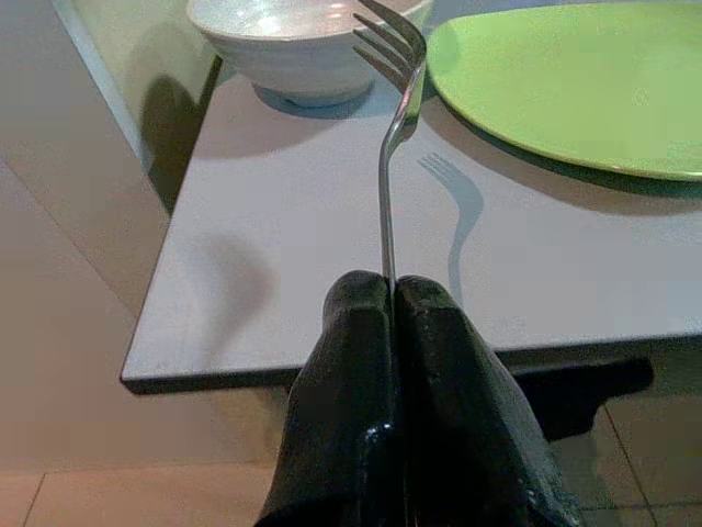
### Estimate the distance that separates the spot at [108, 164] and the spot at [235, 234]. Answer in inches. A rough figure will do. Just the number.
5

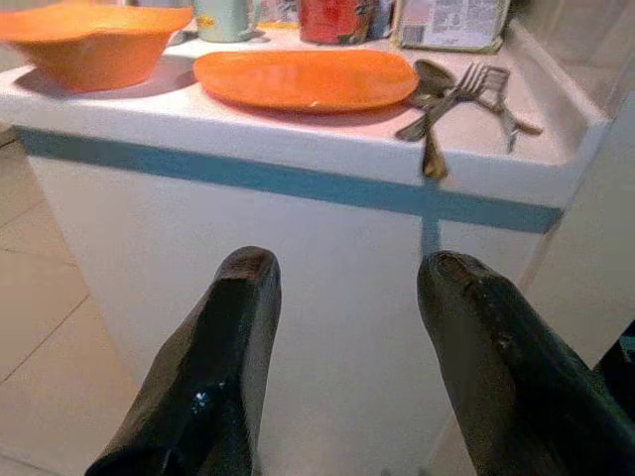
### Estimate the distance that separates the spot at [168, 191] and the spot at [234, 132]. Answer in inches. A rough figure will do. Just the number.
5

